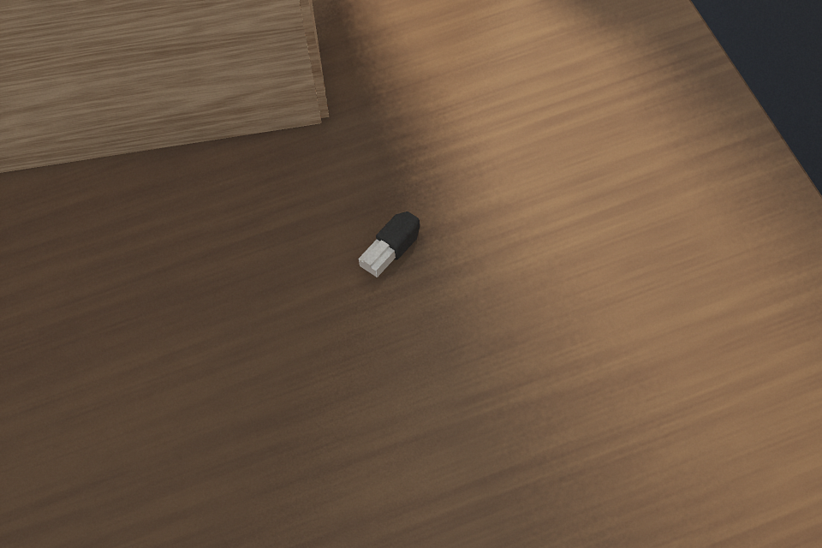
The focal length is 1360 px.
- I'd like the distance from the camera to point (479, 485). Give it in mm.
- 627 millimetres
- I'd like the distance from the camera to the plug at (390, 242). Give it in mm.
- 682 millimetres
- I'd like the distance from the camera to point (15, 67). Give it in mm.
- 668 millimetres
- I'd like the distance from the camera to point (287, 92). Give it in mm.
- 714 millimetres
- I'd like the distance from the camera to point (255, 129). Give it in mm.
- 735 millimetres
